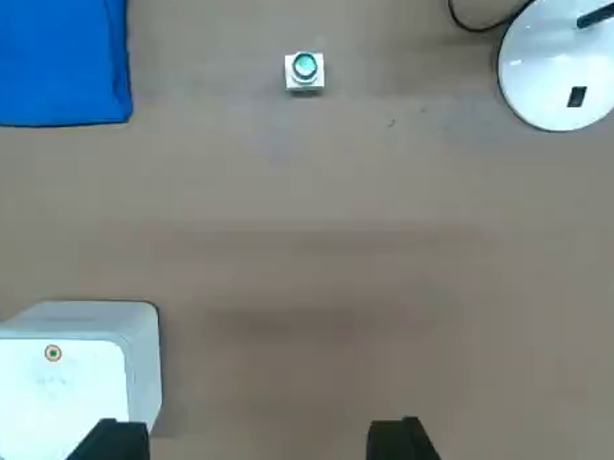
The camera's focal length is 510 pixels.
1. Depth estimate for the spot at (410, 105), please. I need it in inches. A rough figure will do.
22 in
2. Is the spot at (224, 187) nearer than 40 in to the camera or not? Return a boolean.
True
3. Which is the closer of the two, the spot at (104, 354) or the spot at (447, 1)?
The spot at (104, 354)
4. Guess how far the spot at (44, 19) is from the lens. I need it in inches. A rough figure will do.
20 in
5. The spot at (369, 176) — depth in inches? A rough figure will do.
22 in
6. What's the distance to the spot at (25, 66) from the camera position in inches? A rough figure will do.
20 in
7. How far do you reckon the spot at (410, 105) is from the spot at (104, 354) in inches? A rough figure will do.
16 in
